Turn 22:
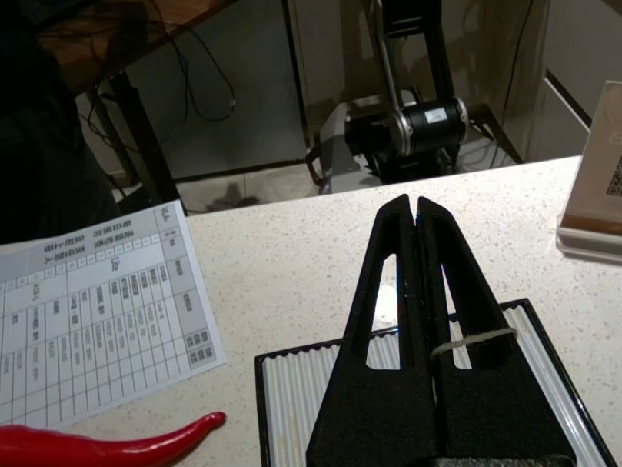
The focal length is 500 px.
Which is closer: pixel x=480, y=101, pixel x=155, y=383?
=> Pixel x=155, y=383
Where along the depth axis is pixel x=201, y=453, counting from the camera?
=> 351 mm
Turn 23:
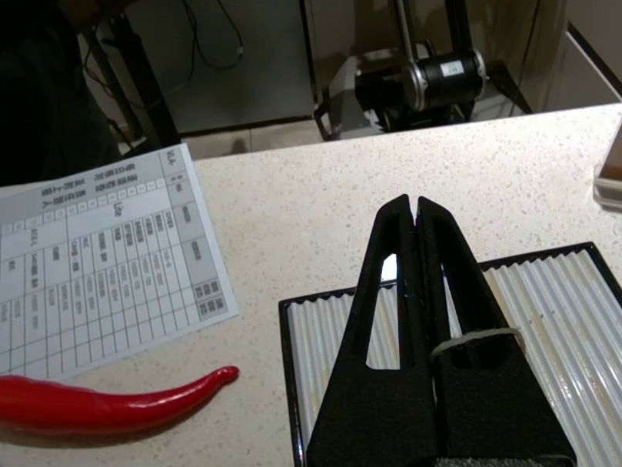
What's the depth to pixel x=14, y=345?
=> 378 mm
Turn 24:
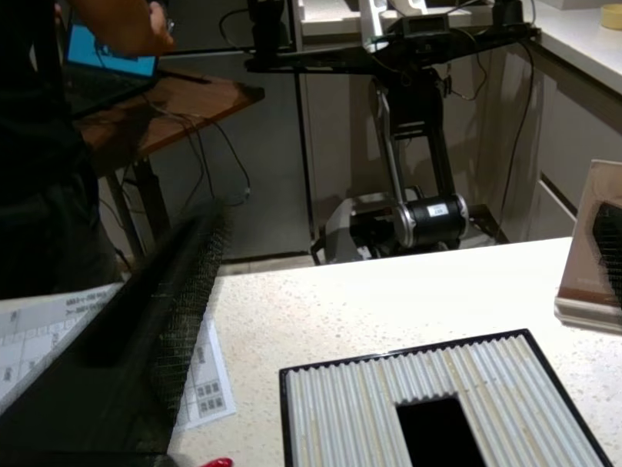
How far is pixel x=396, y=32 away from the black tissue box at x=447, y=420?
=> 1148 mm
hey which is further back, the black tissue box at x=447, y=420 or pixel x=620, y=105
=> Pixel x=620, y=105
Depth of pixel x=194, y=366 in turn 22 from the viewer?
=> 399 mm
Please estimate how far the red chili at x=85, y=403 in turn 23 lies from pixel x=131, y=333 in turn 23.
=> 63 mm
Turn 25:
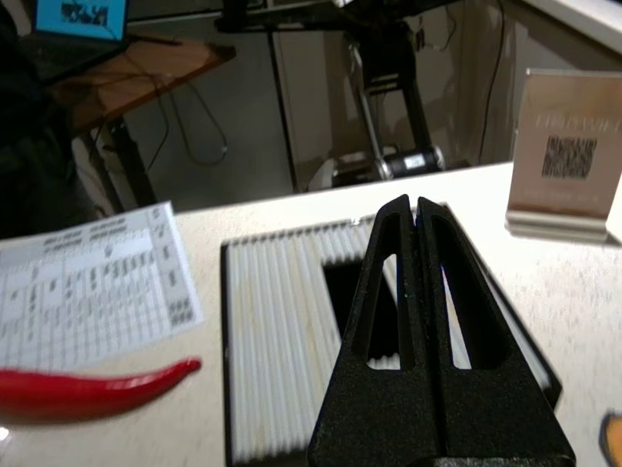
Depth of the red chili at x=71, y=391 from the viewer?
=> 376 mm
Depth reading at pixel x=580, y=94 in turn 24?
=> 1177 mm
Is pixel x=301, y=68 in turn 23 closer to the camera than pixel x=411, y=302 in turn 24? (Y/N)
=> N
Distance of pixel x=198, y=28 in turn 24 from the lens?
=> 1589 mm
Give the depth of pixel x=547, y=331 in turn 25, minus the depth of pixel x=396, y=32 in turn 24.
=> -817 mm
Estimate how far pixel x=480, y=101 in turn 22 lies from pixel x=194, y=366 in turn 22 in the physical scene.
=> 1752 mm
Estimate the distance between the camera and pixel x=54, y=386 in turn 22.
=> 403 mm
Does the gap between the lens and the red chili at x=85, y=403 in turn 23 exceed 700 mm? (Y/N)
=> N
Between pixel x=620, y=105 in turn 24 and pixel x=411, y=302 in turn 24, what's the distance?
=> 872 mm
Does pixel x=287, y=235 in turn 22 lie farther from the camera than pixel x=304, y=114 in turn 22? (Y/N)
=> N
